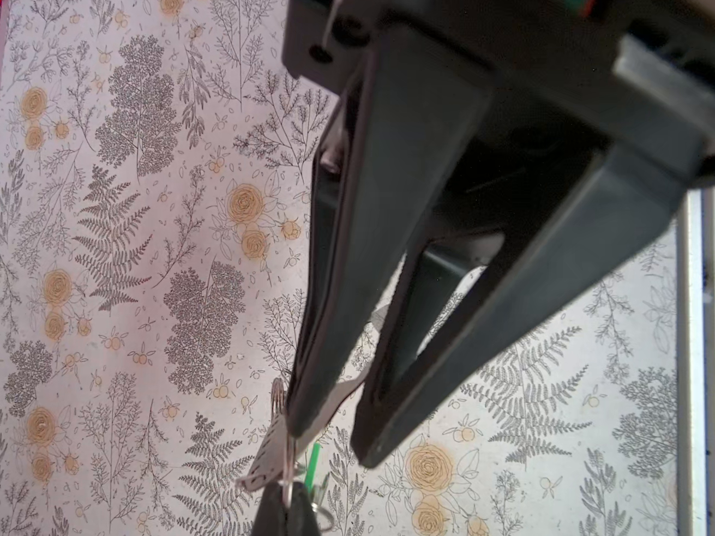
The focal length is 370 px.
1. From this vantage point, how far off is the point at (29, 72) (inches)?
It's 15.6 in away.
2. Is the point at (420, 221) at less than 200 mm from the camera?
Yes
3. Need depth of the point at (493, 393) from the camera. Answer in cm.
Its depth is about 34.0 cm.
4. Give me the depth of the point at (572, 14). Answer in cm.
Estimated at 7.1 cm.
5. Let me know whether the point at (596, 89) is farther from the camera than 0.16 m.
No
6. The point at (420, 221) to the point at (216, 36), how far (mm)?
Straight line: 425 mm.
